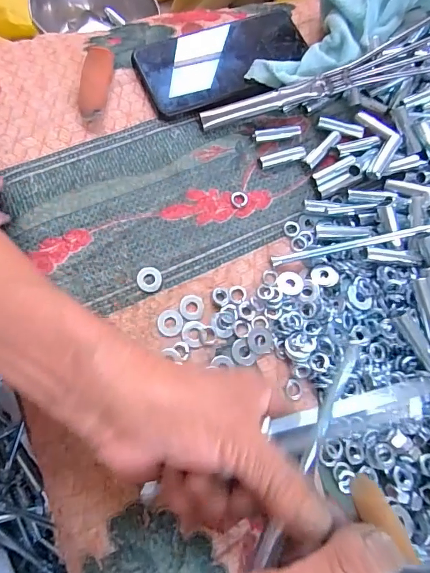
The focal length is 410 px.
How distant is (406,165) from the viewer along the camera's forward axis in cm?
34.7

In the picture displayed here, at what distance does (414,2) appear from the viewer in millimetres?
353

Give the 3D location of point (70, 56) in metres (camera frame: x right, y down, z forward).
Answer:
(-0.134, -0.214, 0.342)

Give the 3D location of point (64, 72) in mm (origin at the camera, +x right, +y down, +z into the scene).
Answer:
(-134, -191, 332)

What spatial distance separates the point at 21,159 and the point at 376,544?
0.33 metres

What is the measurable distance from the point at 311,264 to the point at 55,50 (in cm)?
30.5

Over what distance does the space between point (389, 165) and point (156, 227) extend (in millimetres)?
205

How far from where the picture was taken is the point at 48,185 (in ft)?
1.01

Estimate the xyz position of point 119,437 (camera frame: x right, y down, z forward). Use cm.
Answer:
(-4.7, 7.1, 21.2)

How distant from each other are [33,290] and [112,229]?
10.7 centimetres

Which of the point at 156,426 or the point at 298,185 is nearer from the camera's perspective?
the point at 156,426

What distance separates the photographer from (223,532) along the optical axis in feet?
0.92

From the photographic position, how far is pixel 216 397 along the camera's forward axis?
21.8 centimetres

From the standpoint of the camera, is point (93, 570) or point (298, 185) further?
point (298, 185)

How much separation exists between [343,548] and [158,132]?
0.29 m

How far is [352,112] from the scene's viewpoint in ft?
1.20

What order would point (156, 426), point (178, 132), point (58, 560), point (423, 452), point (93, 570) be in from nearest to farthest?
point (156, 426) → point (93, 570) → point (423, 452) → point (178, 132) → point (58, 560)

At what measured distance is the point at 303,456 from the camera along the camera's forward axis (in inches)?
8.96

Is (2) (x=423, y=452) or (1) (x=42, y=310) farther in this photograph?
(2) (x=423, y=452)

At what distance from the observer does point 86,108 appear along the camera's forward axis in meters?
0.31

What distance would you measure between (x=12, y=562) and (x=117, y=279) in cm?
30.3

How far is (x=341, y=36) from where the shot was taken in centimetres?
33.5

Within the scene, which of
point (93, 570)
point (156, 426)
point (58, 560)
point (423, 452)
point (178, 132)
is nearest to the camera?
point (156, 426)
